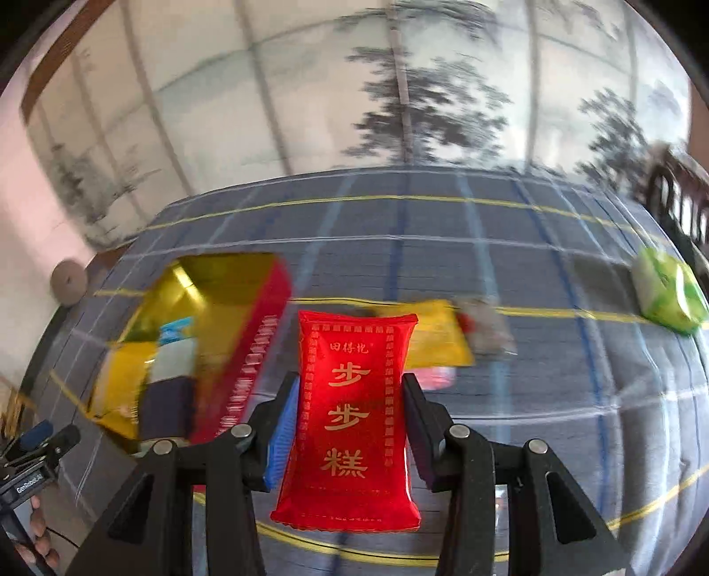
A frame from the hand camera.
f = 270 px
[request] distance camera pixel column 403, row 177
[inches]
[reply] About 17.5 in from the camera.
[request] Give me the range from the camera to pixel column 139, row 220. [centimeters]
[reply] Around 121.6 cm.
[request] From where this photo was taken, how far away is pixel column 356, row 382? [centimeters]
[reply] 11.4 cm or so.
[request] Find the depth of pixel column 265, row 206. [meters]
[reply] About 0.454 m.
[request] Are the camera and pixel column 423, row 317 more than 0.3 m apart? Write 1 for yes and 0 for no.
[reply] 0
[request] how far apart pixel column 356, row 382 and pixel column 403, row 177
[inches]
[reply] I get 17.1 in.
